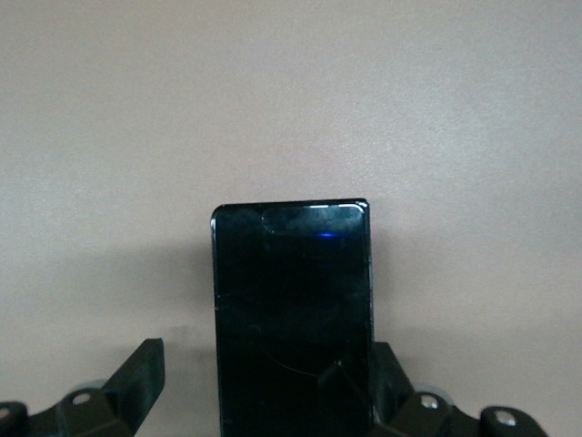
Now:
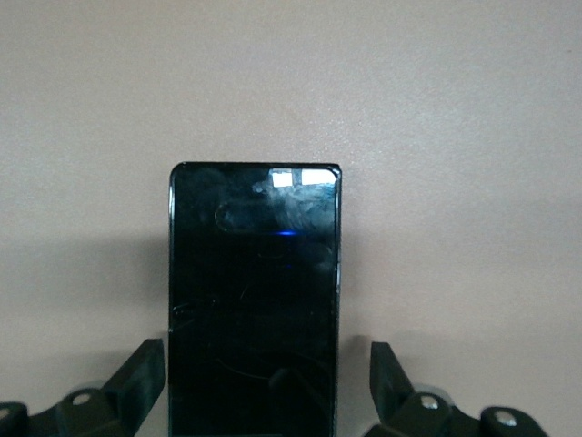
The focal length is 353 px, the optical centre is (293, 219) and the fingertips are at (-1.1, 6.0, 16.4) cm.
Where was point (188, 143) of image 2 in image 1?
[226, 185]
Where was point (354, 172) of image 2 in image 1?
[381, 203]
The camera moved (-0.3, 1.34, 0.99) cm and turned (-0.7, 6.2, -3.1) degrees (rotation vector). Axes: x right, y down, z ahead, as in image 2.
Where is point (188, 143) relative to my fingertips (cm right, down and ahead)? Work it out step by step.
In image 1: (226, 185)
Lens distortion: small
Corrected for the turn = (226, 185) rotated by (0.7, -6.2, 3.1) degrees = (187, 175)
Parallax in y = 175 - 143 = 32 px
Pixels from centre = 175 - 219 = -44 px
Depth = (focal length · move down - pixels from centre · move ahead) / parallax = (353 · 1.34 - (-44) · 0.99) / 32 = (473.02 - (-43.56)) / 32 = 516.58 / 32 = 16.1 cm
Right of the camera = (x - centre x) · depth / focal length = (188 - 293) · 16.1 / 353 = -4.8 cm
Down from the camera = (y - centre y) · depth / focal length = (143 - 219) · 16.1 / 353 = -3.5 cm
Offset = (right, down, depth) - fingertips = (-4.8, -3.5, 16.1) - (-1.1, 6.0, 16.4) = (-3.7, -9.5, -0.3) cm
Between the fingers? no
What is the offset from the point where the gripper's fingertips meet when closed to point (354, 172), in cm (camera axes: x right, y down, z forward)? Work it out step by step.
In image 1: (381, 203)
Lens distortion: small
Corrected for the turn = (381, 203) rotated by (0.7, -6.2, 3.1) degrees = (342, 203)
Parallax in y = 203 - 172 = 31 px
Pixels from centre = 203 - 219 = -16 px
Depth = (focal length · move down - pixels from centre · move ahead) / parallax = (353 · 1.34 - (-16) · 0.99) / 31 = (473.02 - (-15.84)) / 31 = 488.86 / 31 = 15.8 cm
Right of the camera = (x - centre x) · depth / focal length = (354 - 293) · 15.8 / 353 = 2.7 cm
Down from the camera = (y - centre y) · depth / focal length = (172 - 219) · 15.8 / 353 = -2.1 cm
Offset = (right, down, depth) - fingertips = (2.7, -2.1, 15.8) - (-1.1, 6.0, 16.4) = (3.8, -8.1, -0.6) cm
Between the fingers? no
